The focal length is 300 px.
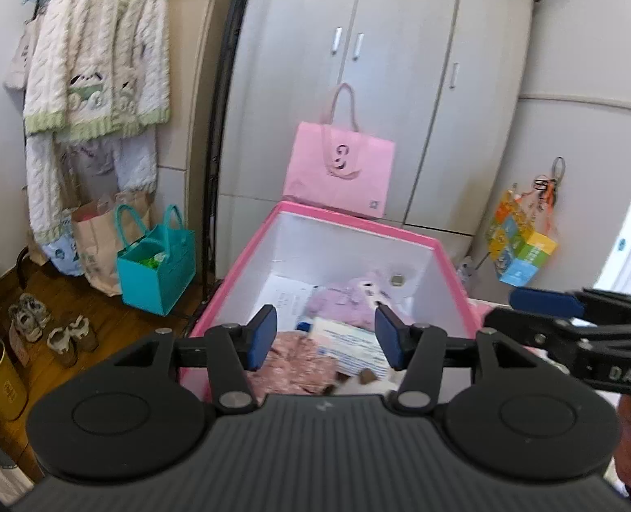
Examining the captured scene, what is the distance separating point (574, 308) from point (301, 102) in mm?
965

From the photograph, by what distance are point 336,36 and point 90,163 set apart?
113.4 cm

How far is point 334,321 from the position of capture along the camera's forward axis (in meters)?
0.288

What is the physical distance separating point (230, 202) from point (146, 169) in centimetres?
38.7

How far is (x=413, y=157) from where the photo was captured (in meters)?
1.024

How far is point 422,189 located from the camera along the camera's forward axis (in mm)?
1087

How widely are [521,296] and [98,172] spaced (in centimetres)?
147.5

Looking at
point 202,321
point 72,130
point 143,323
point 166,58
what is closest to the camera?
point 202,321

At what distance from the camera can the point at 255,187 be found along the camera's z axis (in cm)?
106.1

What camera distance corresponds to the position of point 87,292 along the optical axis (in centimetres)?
111.5

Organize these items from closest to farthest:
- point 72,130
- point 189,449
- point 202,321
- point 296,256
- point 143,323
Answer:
point 189,449 → point 202,321 → point 296,256 → point 72,130 → point 143,323

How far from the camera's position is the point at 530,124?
2.855 ft

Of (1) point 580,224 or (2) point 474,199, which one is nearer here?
(1) point 580,224

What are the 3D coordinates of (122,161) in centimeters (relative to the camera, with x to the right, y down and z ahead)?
(-74.8, -35.3, 96.5)

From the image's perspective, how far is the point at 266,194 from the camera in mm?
1074

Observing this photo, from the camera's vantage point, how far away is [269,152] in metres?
0.999

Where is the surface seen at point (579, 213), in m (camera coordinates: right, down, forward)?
(0.746, -0.108, 0.615)

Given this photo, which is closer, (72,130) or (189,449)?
(189,449)

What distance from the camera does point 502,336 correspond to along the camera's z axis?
8.5 centimetres

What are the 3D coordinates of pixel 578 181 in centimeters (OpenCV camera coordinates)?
(76.9, -20.7, 62.4)

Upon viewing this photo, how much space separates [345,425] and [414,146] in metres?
1.096

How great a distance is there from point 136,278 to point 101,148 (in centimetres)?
59.9

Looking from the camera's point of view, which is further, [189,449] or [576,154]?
[576,154]
